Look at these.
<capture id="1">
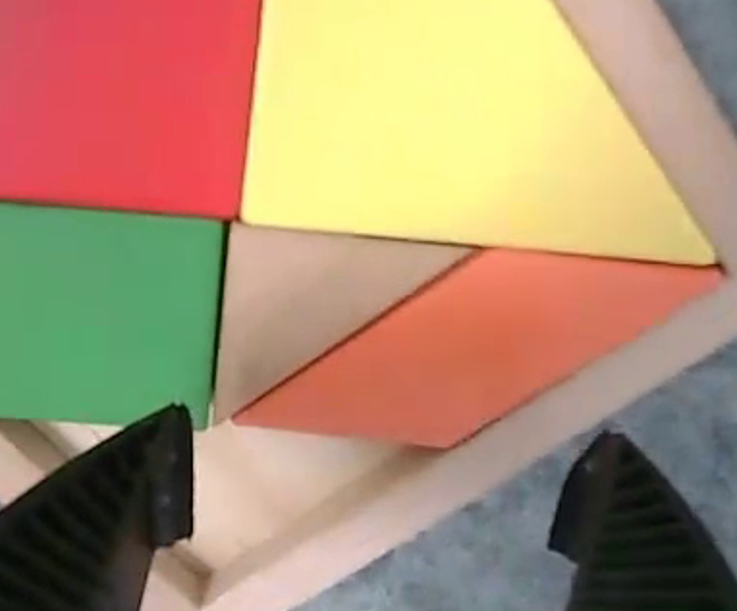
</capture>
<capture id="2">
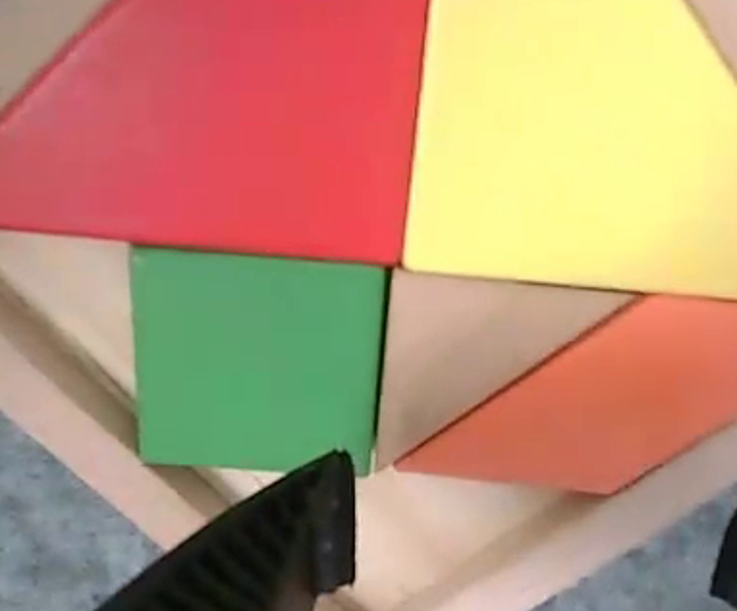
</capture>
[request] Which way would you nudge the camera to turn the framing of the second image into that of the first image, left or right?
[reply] right
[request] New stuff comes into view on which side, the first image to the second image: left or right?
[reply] left
